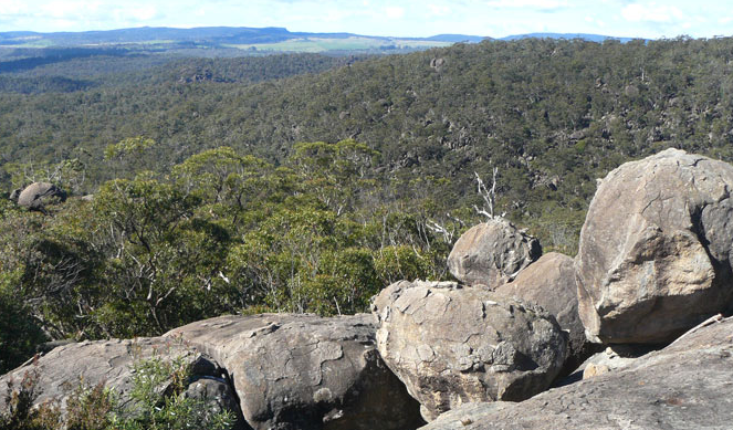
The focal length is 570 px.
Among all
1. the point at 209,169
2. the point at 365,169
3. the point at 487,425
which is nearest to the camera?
the point at 487,425

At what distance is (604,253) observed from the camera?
10648mm

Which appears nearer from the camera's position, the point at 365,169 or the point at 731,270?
the point at 731,270

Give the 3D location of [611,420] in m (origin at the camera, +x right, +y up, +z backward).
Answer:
(3.16, -2.65, -7.37)

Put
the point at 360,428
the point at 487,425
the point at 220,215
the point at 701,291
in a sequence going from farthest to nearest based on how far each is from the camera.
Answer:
the point at 220,215 → the point at 360,428 → the point at 701,291 → the point at 487,425

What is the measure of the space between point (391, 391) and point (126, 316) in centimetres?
1177

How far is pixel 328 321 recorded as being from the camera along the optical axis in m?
13.4

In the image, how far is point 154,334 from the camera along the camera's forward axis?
20.5 metres

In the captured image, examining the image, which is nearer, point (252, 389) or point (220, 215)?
point (252, 389)

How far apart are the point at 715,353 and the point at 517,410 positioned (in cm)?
315

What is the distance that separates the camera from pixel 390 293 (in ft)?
41.6

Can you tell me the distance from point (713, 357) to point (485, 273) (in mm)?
7882

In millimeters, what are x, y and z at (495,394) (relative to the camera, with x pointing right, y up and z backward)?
(2400, -3325, -10607)

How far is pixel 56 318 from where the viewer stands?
20.4 metres

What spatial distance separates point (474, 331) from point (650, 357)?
10.1ft

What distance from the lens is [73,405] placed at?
28.5 feet

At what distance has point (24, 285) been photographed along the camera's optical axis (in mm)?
18533

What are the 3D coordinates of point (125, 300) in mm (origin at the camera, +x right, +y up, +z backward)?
(-8987, -3176, -21245)

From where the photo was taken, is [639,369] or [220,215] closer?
[639,369]

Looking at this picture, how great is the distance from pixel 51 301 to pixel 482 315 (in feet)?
52.1

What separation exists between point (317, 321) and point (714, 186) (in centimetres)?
847

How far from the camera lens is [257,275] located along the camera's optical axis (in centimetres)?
2381

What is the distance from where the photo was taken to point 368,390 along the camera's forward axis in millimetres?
11967
